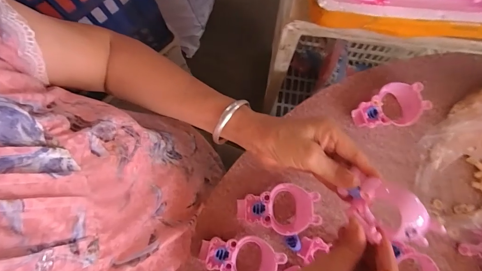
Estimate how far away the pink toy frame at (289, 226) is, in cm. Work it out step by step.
Endpoints: (237, 217), (321, 218)
True span ≈ 10.9 cm
Span in the image = √((321 - 237)² + (218 - 217)²) = 84 px
Focal length ≈ 280 px
Depth = focal length × true span / span in the image = 280 × 10.9 / 84 = 36.3 cm
